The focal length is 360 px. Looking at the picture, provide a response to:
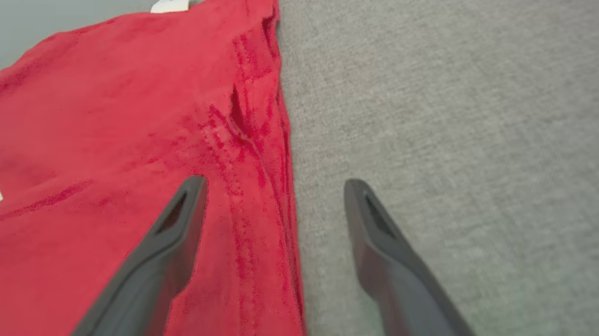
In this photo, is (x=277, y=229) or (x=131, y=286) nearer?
(x=131, y=286)

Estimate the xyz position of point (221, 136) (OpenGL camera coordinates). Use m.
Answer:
(-0.031, 0.013, -0.143)

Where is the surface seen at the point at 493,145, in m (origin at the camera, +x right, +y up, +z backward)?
(0.062, 0.007, -0.117)

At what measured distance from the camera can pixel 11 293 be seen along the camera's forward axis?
0.423 feet

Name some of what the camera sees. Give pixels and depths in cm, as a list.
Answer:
- garment (69,165): 16.5 cm

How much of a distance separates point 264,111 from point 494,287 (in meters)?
0.101

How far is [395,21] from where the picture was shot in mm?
169

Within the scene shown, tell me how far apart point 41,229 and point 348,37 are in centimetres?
16.0

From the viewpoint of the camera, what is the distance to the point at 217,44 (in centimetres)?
19.3

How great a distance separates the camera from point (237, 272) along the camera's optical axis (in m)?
0.111

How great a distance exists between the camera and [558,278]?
91 mm

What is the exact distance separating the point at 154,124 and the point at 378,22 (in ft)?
0.382

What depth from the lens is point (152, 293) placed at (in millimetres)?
71

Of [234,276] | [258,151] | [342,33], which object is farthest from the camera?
[342,33]

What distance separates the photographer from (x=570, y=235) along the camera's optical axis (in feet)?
0.315

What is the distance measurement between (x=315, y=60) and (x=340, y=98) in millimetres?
30

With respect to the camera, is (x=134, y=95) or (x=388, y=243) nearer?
(x=388, y=243)

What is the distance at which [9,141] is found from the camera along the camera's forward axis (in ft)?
0.638
